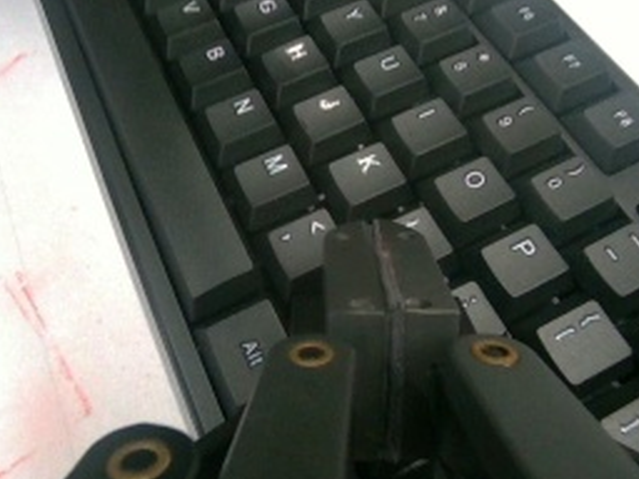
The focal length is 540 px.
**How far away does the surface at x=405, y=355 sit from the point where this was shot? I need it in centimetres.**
~7.4 centimetres

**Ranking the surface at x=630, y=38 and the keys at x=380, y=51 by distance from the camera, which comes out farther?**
The surface at x=630, y=38

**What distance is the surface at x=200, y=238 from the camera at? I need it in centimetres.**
~11.7 centimetres

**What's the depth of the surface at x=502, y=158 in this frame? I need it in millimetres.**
~123 millimetres

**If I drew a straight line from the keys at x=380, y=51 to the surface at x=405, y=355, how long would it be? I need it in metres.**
~0.093 metres

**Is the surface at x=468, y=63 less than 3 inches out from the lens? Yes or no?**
No

